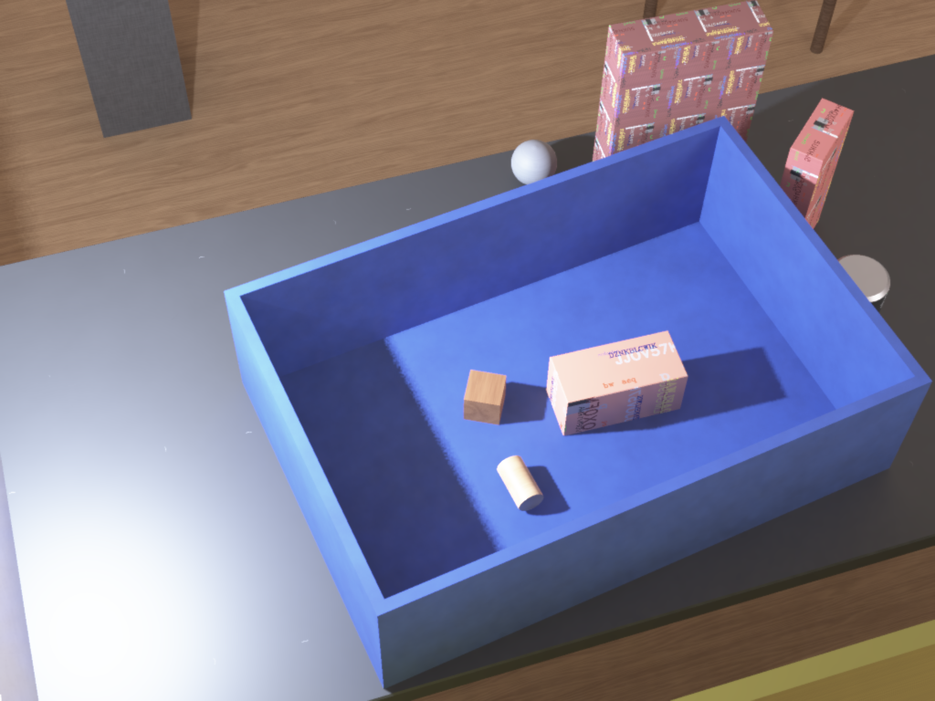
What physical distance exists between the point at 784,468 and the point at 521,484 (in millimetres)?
272

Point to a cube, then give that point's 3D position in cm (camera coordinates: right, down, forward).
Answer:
(484,397), at (1.8, 5.1, 158.2)

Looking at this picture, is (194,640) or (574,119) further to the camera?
(574,119)

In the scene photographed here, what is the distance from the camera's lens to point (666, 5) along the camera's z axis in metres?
3.326

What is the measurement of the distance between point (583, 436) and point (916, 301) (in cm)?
44.6

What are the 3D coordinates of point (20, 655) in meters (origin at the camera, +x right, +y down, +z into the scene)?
(-0.424, 0.290, 1.383)

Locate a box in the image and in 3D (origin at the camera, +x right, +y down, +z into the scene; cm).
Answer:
(815, 159), at (38.0, -20.9, 159.0)

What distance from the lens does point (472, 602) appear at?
4.487 feet

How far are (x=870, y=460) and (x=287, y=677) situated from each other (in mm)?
648

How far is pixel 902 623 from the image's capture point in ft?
8.059

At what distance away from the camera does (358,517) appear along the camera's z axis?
1541mm

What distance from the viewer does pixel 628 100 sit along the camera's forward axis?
160.4cm

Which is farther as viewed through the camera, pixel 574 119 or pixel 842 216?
pixel 574 119

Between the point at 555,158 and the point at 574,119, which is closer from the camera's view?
the point at 555,158

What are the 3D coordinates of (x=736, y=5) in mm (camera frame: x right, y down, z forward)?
(295, -379, 1596)

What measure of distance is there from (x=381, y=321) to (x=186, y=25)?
6.054 ft

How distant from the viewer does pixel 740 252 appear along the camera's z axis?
1708 millimetres

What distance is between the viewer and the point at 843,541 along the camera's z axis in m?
1.535

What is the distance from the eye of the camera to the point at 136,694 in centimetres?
142.9
